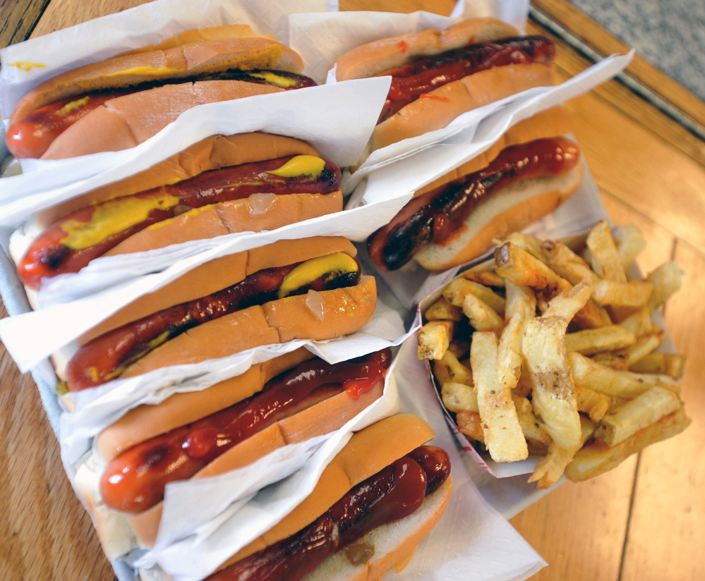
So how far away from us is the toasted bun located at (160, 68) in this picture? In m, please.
0.284 m

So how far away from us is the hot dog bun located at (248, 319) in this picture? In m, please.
0.268 m

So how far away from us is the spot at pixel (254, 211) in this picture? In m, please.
0.274 m

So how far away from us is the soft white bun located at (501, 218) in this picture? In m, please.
0.354 m

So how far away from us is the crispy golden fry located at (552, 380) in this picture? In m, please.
0.278 m

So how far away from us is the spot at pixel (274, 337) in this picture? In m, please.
0.272 m

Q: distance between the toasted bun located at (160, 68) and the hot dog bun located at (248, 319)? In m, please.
0.119 m

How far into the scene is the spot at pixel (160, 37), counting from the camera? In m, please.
0.295 m

